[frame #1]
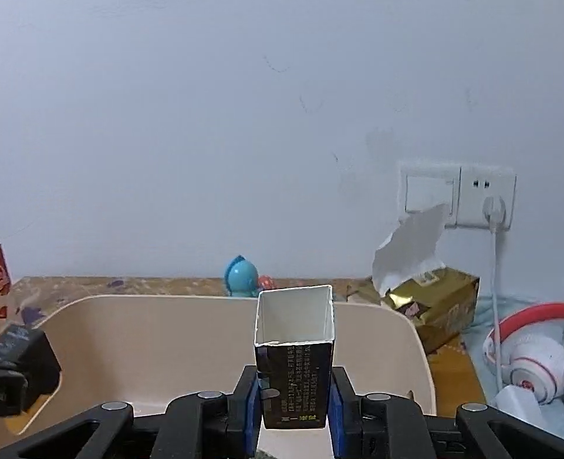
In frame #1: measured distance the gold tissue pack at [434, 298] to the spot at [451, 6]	39.8 cm
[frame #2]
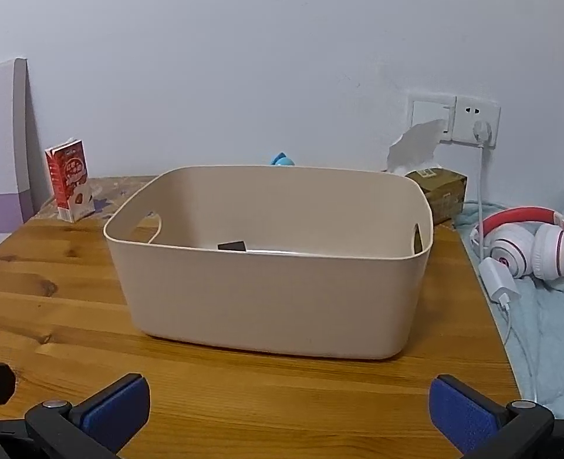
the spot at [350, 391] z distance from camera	35.9 cm
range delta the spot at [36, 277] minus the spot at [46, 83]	-28.1 cm
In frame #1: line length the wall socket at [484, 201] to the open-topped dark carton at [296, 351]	56.5 cm
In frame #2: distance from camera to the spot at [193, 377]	37.8 cm
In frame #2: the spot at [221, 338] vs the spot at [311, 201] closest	the spot at [221, 338]
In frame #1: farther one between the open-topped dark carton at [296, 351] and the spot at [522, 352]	the spot at [522, 352]
